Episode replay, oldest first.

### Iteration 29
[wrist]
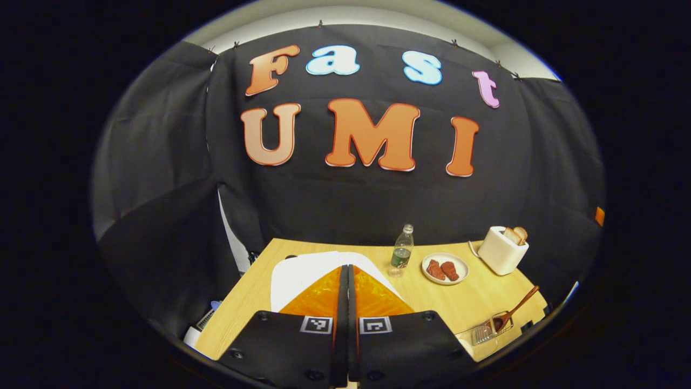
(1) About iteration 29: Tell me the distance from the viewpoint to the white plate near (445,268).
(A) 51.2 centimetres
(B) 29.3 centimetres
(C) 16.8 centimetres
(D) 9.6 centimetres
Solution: A
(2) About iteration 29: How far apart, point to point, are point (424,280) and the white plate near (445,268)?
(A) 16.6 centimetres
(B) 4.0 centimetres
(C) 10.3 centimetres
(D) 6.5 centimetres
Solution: C

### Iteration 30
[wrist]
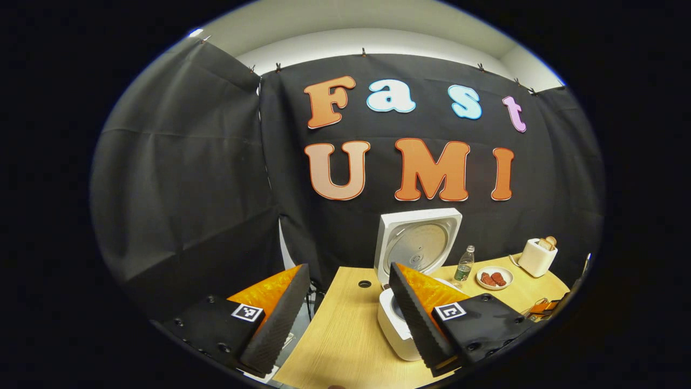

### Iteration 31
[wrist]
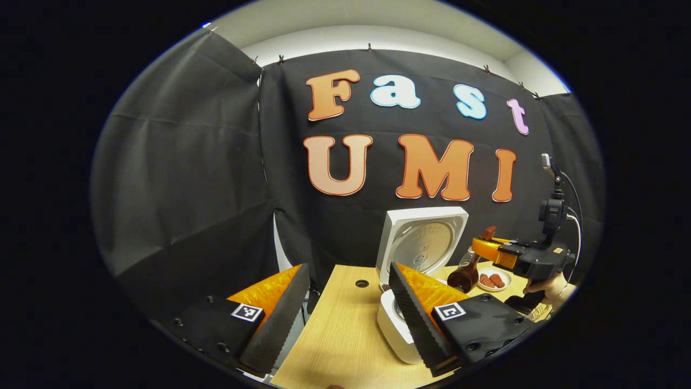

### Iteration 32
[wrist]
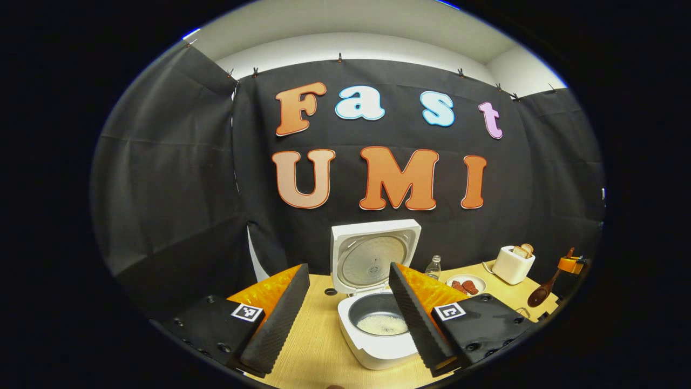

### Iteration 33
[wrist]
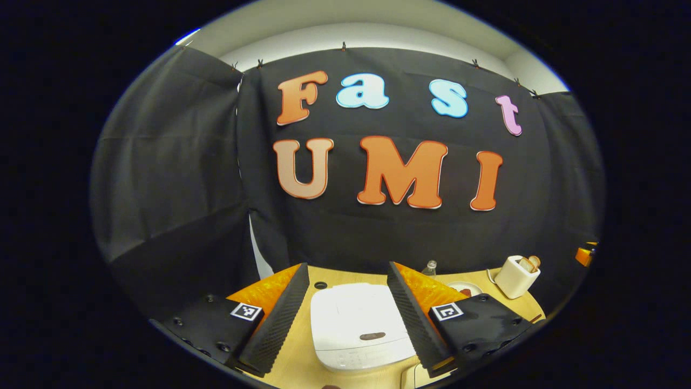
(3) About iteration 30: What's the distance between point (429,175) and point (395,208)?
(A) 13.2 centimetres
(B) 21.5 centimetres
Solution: B
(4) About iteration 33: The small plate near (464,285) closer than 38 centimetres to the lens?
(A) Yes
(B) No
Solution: B
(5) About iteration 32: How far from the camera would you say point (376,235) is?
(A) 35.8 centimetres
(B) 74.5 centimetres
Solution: A
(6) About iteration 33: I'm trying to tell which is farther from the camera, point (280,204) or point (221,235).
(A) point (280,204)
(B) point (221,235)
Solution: A
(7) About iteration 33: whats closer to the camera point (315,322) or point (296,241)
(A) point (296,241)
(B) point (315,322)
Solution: B
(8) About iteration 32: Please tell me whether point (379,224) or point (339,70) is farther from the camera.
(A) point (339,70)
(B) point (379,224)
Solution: A
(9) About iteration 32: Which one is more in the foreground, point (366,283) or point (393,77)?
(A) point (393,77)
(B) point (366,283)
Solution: B
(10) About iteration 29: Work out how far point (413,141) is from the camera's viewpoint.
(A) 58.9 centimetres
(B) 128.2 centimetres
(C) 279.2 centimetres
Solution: A
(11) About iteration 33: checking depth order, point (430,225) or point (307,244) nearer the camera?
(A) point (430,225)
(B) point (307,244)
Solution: A
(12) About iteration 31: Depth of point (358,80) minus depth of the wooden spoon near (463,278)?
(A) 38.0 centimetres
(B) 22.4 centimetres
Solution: A
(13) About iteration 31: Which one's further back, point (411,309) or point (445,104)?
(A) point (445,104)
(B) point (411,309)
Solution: A
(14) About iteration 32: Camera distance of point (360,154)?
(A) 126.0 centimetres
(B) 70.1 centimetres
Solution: B
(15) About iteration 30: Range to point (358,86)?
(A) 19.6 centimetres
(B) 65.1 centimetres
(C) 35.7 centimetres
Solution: B
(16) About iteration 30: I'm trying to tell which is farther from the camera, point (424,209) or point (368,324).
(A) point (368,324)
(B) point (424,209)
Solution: B
